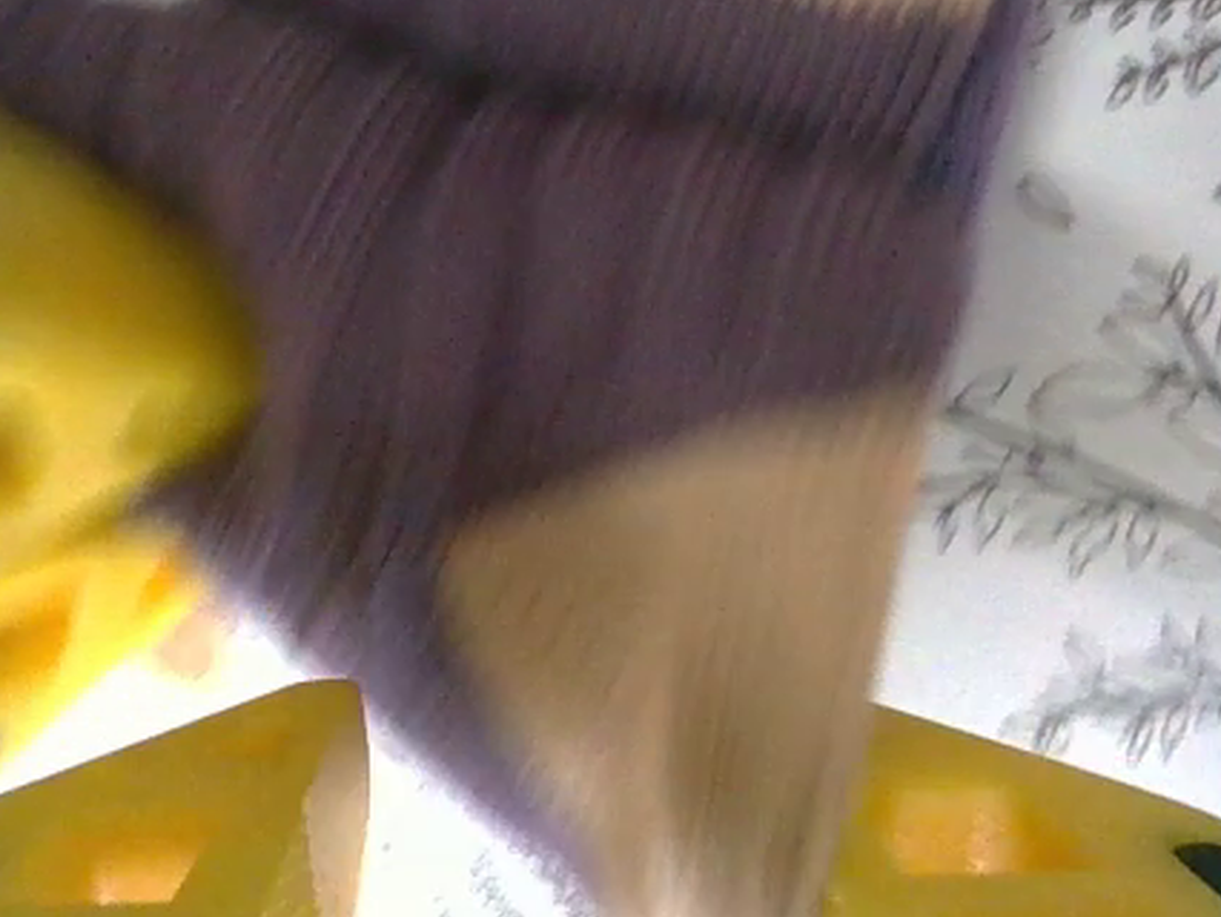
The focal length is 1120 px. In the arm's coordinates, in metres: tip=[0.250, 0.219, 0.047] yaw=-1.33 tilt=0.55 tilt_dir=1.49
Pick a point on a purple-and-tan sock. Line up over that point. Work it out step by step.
Purple-and-tan sock: at (580, 104)
Going straight down, the gripper lands at: (710, 534)
Error right in the picture ≈ -0.006 m
Error up in the picture ≈ 0.050 m
Picture right, in the arm's axes = (cos(yaw), sin(yaw)) = (cos(-1.33), sin(-1.33)) = (0.238, -0.971)
Picture up, in the arm's axes = (-sin(yaw), cos(yaw)) = (0.971, 0.238)
Move = error right × picture right + error up × picture up = -0.006 × (0.238, -0.971) + 0.050 × (0.971, 0.238) = (0.047, 0.018) m
Goal = tip + move = (0.250, 0.219) + (0.047, 0.018) = (0.297, 0.237) m
Distance to move = √(0.047² + 0.018²) = 0.050 m
Lined up before moving (within 0.02 m)? 0.050 ≥ 0.02, so no
